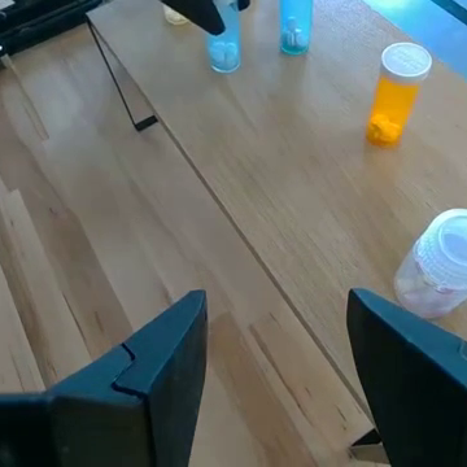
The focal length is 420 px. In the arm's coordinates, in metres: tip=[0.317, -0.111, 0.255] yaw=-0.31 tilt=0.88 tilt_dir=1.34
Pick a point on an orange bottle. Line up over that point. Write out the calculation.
Orange bottle: at (398, 95)
Where the gripper would land: (289, 420)
Offset right in the image ≈ 0.069 m
Offset up in the image ≈ 0.146 m
Image right, in the arm's axes = (cos(yaw), sin(yaw)) = (cos(-0.31), sin(-0.31)) = (0.952, -0.305)
Image up, in the arm's axes = (-sin(yaw), cos(yaw)) = (0.305, 0.952)
Move = offset right × image right + offset up × image up = 0.069 × (0.952, -0.305) + 0.146 × (0.305, 0.952) = (0.110, 0.118) m
Target = tip + move = (0.317, -0.111) + (0.110, 0.118) = (0.427, 0.007) m
Length of the move = √(0.110² + 0.118²) = 0.161 m
Lined up before moving (within 0.02 m)? 0.161 ≥ 0.02, so no
